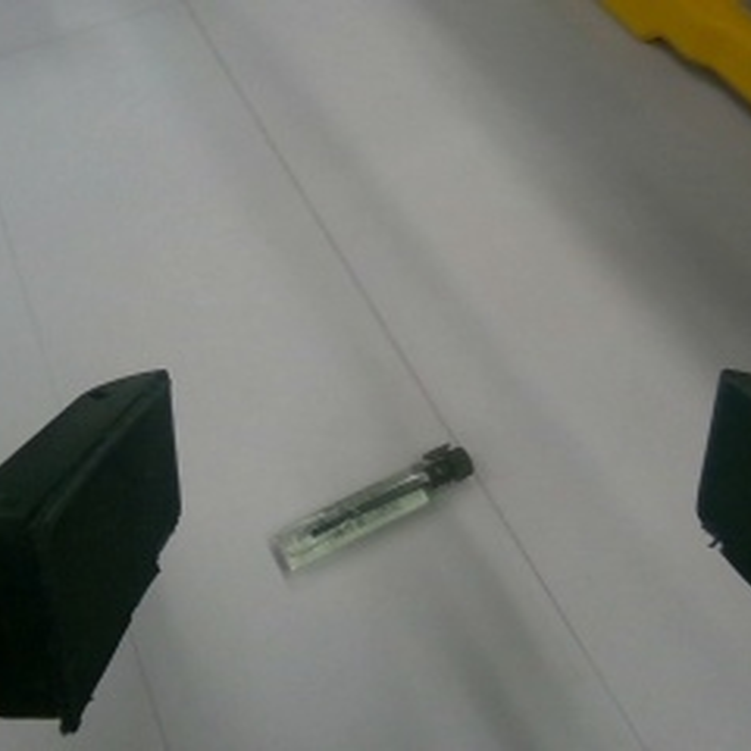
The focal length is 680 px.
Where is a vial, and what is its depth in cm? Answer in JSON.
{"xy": [373, 508], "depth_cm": 16.7}
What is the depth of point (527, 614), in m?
0.161
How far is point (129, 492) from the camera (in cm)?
8.0
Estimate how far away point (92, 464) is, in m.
0.073
